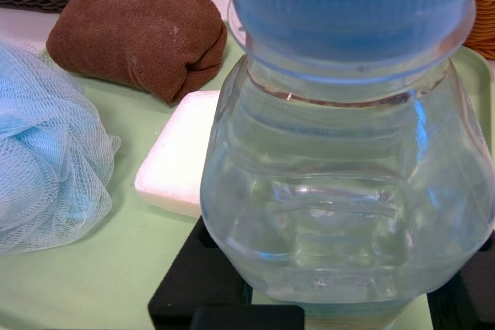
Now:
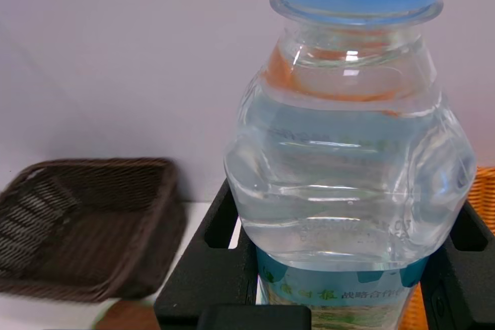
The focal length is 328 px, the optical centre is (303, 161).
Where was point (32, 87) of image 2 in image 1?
out of view
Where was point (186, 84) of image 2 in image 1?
out of view
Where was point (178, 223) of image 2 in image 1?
out of view
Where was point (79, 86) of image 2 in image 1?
out of view
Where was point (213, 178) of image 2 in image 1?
out of view
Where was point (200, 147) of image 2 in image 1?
out of view
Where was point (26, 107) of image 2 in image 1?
out of view
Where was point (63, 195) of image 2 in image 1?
out of view
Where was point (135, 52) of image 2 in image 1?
out of view
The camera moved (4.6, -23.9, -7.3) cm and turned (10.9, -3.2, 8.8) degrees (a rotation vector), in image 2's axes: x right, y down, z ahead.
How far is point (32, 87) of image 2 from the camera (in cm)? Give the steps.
In image 1: out of view, so can't triangulate
Depth by eye: about 42.2 cm
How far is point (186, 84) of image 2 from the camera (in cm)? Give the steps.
In image 1: out of view, so can't triangulate
Depth by eye: about 36.8 cm
